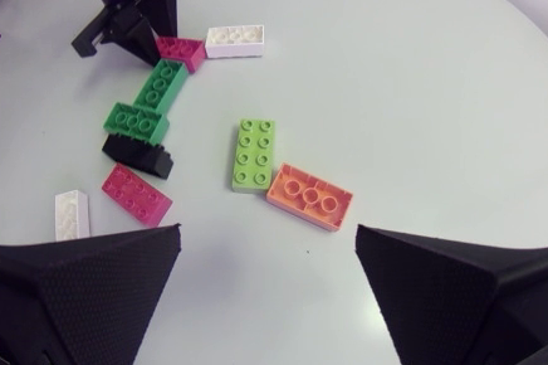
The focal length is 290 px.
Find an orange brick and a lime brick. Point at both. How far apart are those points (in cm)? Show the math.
Orange brick: at (309, 194), depth ≈ 22.8 cm
Lime brick: at (255, 152), depth ≈ 23.9 cm
Gap across the image ≈ 5.5 cm
Depth gap = 23.9 - 22.8 = 1.1 cm
Total distance = √(gap across the image² + depth gap²) = √(5.5² + 1.1²) = 5.6 cm
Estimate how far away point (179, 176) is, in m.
0.252
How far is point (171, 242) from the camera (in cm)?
10.1
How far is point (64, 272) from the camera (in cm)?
4.5
